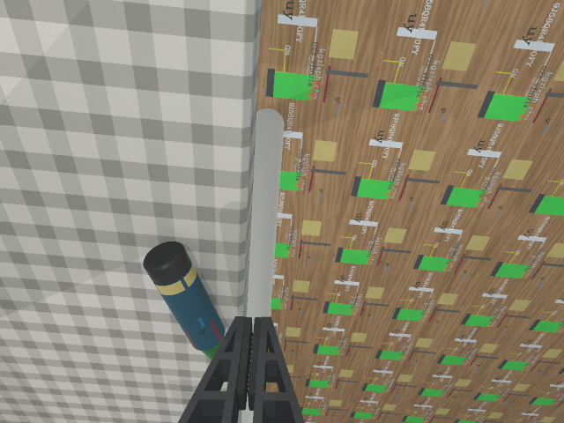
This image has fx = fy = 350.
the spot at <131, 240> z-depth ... 14.3 cm
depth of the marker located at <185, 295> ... 13.9 cm
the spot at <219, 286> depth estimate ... 15.7 cm
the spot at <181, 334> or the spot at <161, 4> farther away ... The spot at <181, 334>
